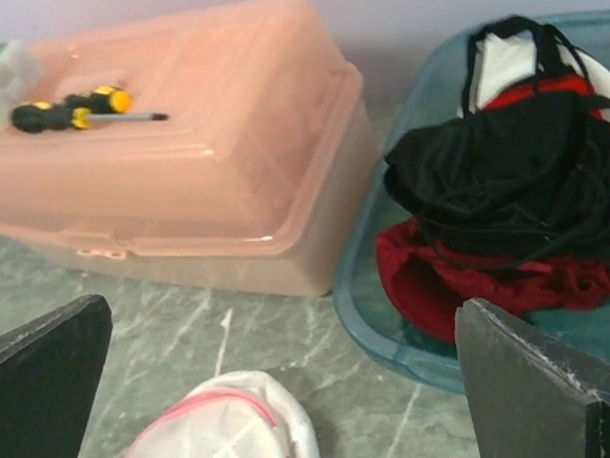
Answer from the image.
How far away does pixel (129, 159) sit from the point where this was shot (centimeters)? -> 46.6
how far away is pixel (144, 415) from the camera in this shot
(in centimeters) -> 57.4
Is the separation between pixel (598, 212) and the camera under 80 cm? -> yes
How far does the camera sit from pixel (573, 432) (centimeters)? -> 8.4
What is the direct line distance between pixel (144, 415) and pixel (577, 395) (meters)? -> 0.549
